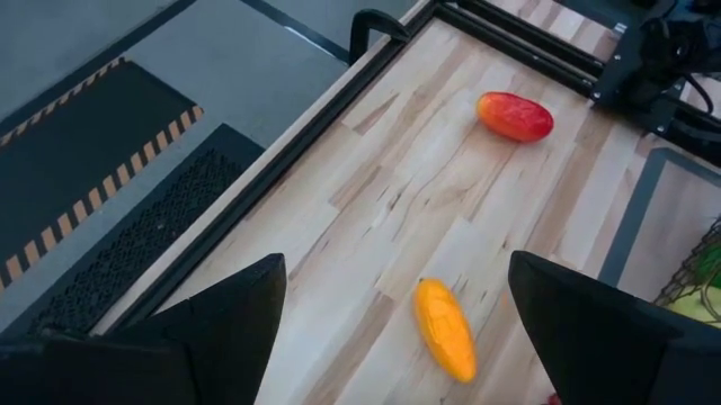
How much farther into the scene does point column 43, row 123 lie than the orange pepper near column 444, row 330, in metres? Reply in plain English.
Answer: The gap is 1.119 metres.
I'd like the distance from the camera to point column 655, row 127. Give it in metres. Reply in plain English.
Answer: Roughly 0.573 metres.
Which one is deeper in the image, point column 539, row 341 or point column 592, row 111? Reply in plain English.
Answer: Looks like point column 592, row 111.
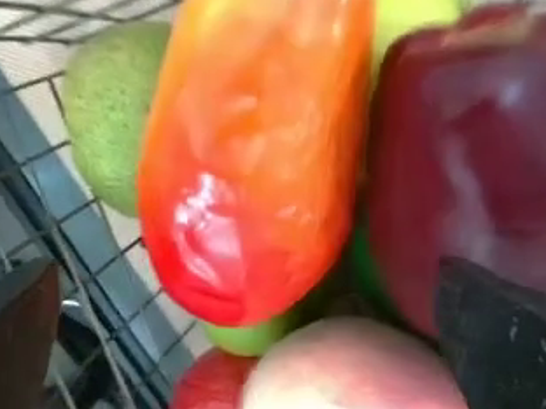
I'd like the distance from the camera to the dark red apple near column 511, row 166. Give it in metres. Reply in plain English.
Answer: Roughly 0.126 metres.
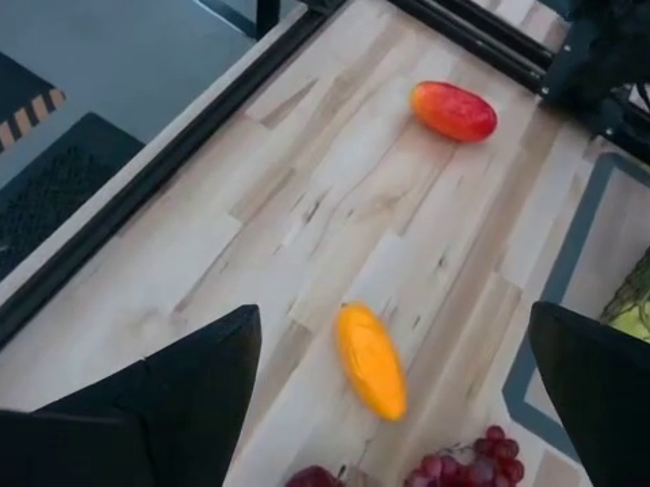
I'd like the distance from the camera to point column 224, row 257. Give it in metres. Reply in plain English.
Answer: Roughly 0.468 metres.
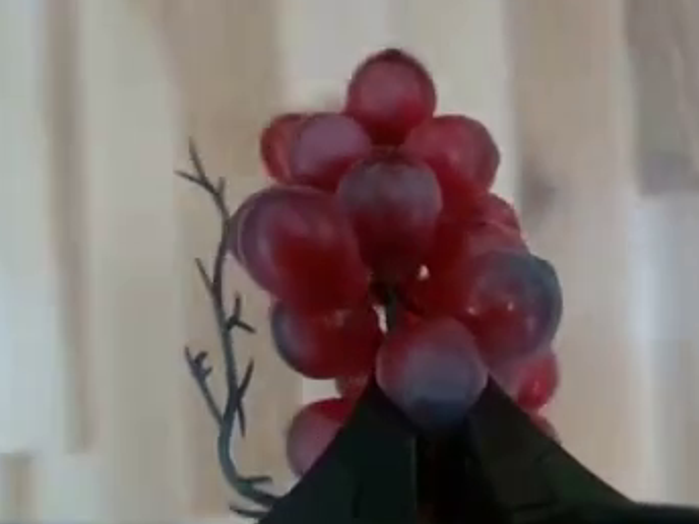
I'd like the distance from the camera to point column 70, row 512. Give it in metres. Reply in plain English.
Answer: Roughly 0.268 metres.
